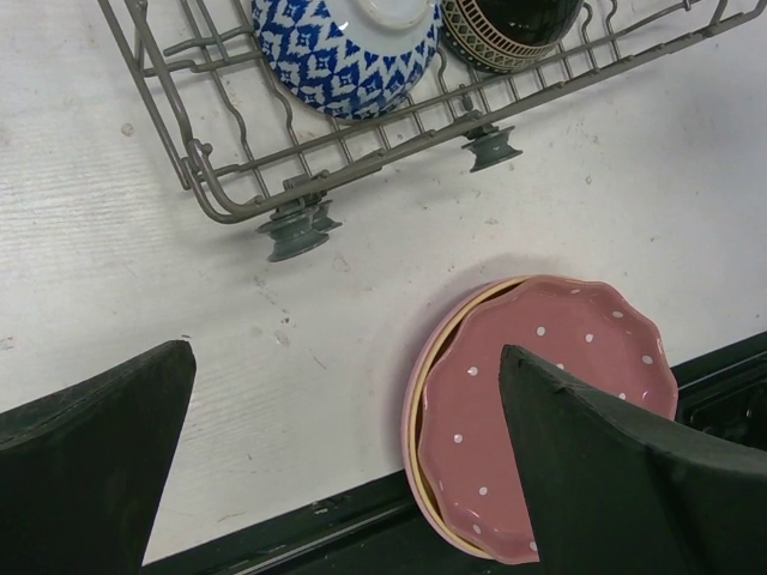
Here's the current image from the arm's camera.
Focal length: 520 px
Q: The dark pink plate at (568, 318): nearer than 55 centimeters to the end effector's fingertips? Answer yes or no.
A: Yes
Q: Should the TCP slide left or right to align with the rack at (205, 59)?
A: Left
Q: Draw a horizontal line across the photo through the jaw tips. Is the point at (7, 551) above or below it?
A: Below
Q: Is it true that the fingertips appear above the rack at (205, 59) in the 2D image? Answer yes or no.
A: No
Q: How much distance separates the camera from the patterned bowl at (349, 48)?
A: 27.3 centimeters
